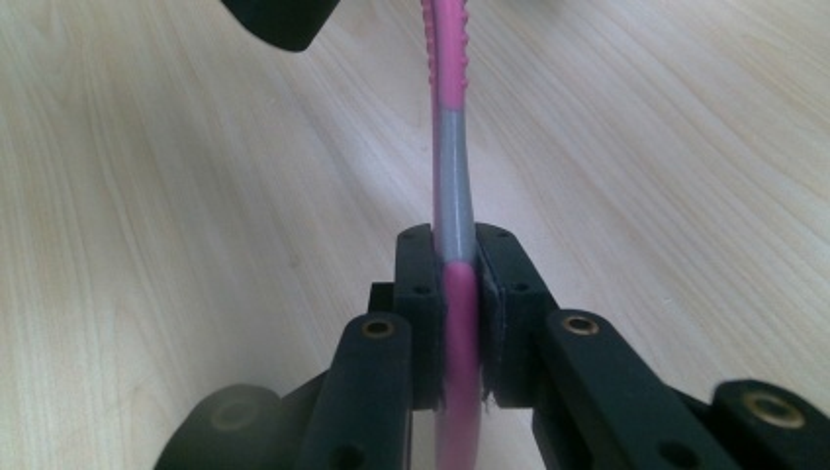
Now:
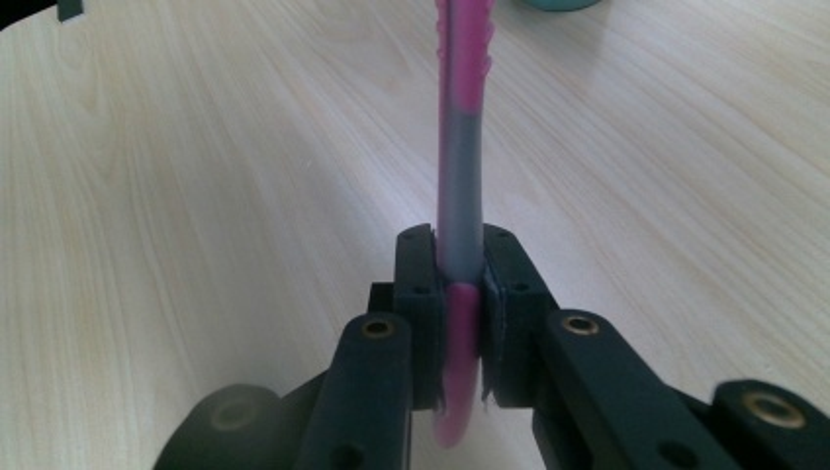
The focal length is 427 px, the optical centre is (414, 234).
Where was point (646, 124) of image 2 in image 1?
[594, 83]
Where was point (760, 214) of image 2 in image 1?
[682, 170]
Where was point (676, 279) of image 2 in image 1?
[602, 223]
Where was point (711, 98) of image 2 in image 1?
[655, 63]
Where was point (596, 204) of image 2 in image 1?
[539, 154]
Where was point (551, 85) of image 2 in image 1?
[510, 39]
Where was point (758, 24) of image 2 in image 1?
out of view
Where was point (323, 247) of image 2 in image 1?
[283, 181]
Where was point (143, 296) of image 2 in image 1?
[104, 220]
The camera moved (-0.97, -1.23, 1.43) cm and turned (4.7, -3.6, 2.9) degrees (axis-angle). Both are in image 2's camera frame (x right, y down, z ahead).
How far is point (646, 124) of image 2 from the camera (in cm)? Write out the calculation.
In image 1: (594, 83)
Lens distortion: small
Corrected for the turn = (594, 83) rotated by (-4.7, 3.6, -2.9) degrees = (614, 108)
Shift in x = 614 - 646 = -32 px
Pixels from centre = 614 - 414 = 200 px
Depth = (focal length * move right - pixels from centre * move ahead) / shift = (427 * (-0.97) - 200 * 1.43) / (-32) = (-414.19 - 286) / (-32) = -700.19 / (-32) = 21.9 cm
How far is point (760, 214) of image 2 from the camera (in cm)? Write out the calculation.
In image 1: (682, 170)
Lens distortion: small
Corrected for the turn = (682, 170) rotated by (-4.7, 3.6, -2.9) degrees = (715, 189)
Shift in x = 715 - 760 = -45 px
Pixels from centre = 715 - 414 = 301 px
Depth = (focal length * move right - pixels from centre * move ahead) / shift = (427 * (-0.97) - 301 * 1.43) / (-45) = (-414.19 - 430.43) / (-45) = -844.62 / (-45) = 18.8 cm
